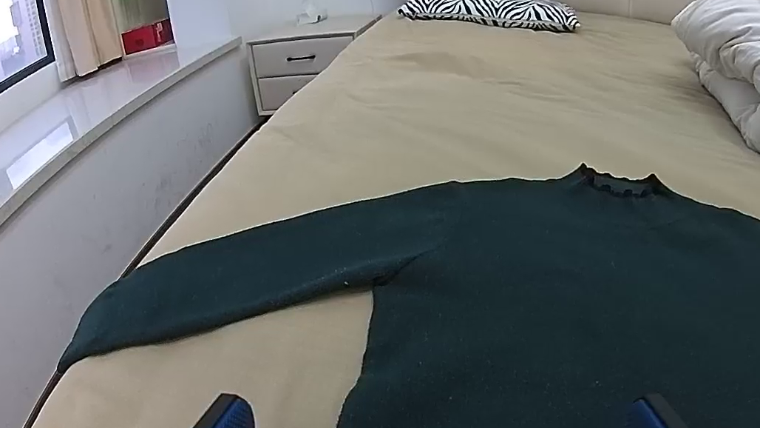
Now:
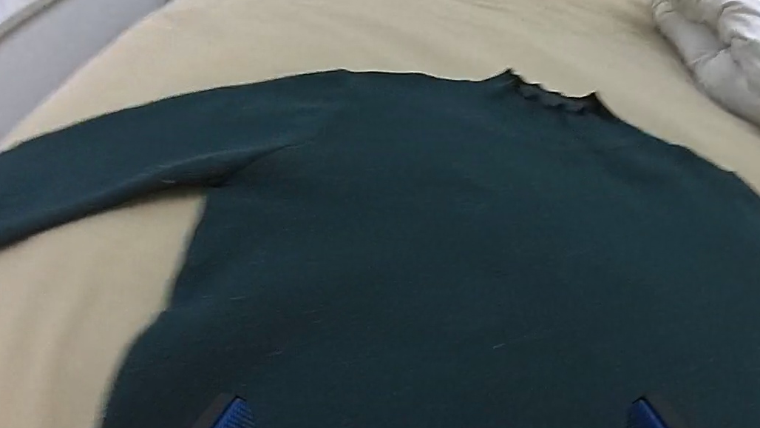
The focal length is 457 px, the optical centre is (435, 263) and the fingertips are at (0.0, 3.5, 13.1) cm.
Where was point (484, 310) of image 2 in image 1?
[584, 361]
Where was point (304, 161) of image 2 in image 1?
[442, 263]
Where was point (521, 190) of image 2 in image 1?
[603, 270]
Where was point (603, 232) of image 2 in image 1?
[666, 295]
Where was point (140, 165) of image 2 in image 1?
[314, 270]
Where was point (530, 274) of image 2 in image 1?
[614, 333]
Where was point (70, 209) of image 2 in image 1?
[261, 305]
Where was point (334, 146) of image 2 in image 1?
[462, 249]
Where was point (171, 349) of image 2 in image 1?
[376, 402]
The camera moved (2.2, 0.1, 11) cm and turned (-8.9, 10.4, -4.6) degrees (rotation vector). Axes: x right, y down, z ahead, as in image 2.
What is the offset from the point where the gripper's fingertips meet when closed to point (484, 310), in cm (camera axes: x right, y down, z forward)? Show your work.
In image 1: (584, 361)
Lens distortion: too large to triangulate
Depth by eye ≈ 23.4 cm
Right of the camera = (x − centre x) × depth / focal length = (484 − 435) × 23.4 / 457 = 2.5 cm
Down from the camera = (y − centre y) × depth / focal length = (310 − 263) × 23.4 / 457 = 2.4 cm
From the fingertips = (right, down, depth) − fingertips = (2.5, 2.4, 23.4) − (0.0, 3.5, 13.1) = (2.5, -1.1, 10.3) cm
Between the fingers? no
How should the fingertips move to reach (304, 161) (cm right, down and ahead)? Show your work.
In image 1: (442, 263)
Lens distortion: too large to triangulate
Depth by eye ≈ 28.2 cm
Right of the camera ≈ -8.5 cm
Down from the camera ≈ -6.6 cm
From the fingertips = (right, down, depth) − fingertips = (-8.5, -6.6, 28.2) − (0.0, 3.5, 13.1) = (-8.5, -10.1, 15.1) cm
Between the fingers? no
